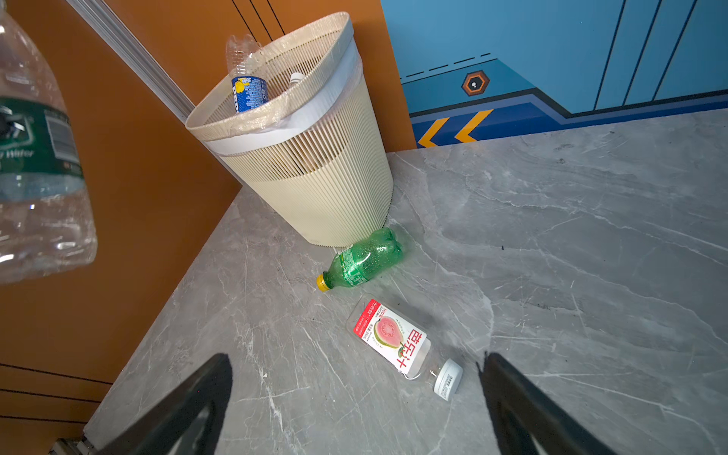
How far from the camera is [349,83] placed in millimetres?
343

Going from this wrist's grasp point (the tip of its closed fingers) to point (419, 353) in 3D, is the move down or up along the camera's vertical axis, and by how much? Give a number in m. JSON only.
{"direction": "down", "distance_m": 0.104}

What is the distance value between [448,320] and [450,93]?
39.8 cm

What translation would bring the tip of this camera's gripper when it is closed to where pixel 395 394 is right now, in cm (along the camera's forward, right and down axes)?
(24.4, 5.4, 16.5)

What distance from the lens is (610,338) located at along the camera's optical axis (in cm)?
28.7

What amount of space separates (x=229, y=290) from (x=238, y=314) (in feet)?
0.26

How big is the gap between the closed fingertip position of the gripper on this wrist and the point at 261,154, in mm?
293

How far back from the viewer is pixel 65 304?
544 mm

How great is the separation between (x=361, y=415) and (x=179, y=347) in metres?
0.43

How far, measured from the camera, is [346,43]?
13.12 inches

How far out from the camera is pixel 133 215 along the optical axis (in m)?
0.65

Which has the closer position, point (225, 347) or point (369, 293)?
point (369, 293)

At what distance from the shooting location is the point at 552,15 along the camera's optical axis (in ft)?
1.24

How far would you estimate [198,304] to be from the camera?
598 millimetres

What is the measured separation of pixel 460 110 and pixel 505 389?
545mm

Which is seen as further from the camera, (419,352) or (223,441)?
(223,441)

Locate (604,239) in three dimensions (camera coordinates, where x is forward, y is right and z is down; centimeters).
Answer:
(34.6, 33.7, 2.4)

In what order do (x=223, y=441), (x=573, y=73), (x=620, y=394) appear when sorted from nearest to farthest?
(x=620, y=394) < (x=223, y=441) < (x=573, y=73)

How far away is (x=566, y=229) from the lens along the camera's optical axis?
1.216 ft

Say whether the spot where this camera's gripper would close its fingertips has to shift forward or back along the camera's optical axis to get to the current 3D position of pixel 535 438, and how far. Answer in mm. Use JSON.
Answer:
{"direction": "back", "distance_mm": 27}

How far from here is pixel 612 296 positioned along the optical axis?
30.7cm

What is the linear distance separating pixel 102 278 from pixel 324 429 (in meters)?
0.61

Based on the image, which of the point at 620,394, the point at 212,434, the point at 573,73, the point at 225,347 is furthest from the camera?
the point at 225,347

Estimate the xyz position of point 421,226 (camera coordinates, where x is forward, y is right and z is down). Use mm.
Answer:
(474, 123, 10)

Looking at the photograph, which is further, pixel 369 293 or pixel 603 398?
pixel 369 293

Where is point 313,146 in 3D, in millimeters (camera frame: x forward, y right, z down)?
(325, -54, -88)

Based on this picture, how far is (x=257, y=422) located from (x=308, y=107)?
1.410ft
